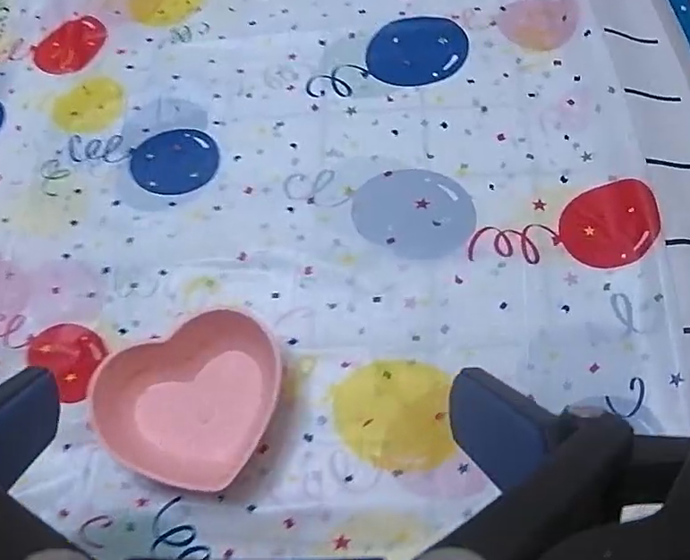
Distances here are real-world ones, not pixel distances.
direct distance the point at x=458, y=187–the point at x=643, y=96: 106mm
lens-to-point at x=643, y=96 distance: 287mm
the point at x=458, y=187 vs the point at x=306, y=50 closest: the point at x=458, y=187
the point at x=62, y=328 → the point at x=97, y=142 length: 100mm
